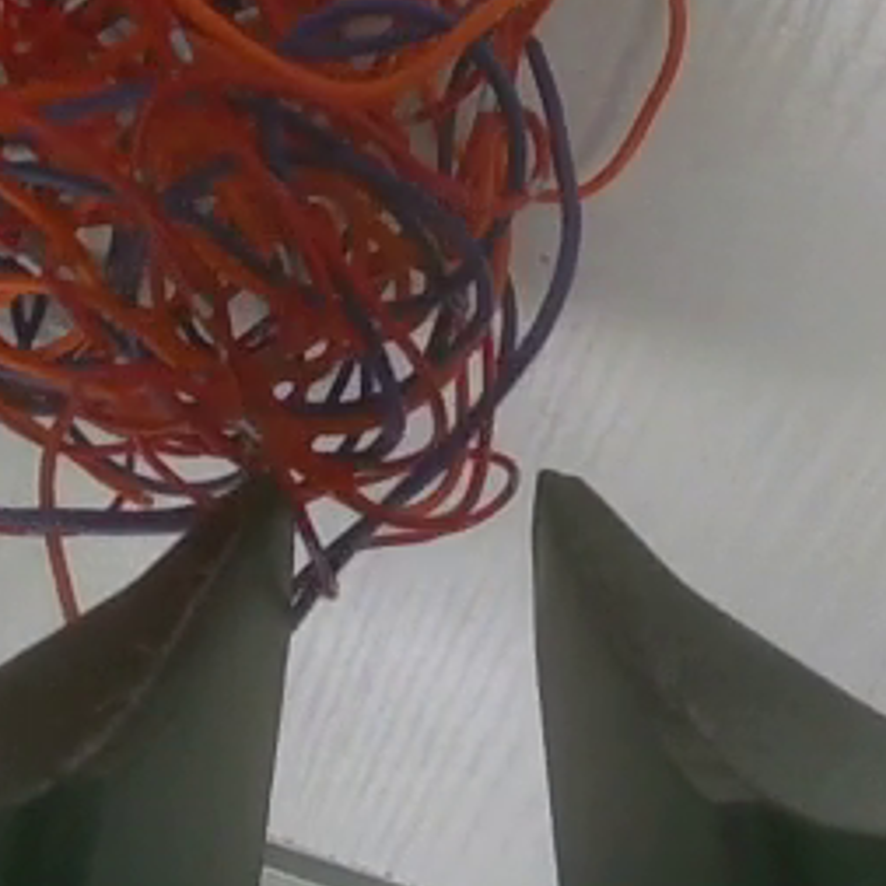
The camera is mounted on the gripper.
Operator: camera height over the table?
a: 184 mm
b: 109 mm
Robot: a
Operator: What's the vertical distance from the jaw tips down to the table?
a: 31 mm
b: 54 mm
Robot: b
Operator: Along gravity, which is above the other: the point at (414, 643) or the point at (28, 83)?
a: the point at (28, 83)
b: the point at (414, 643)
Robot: a
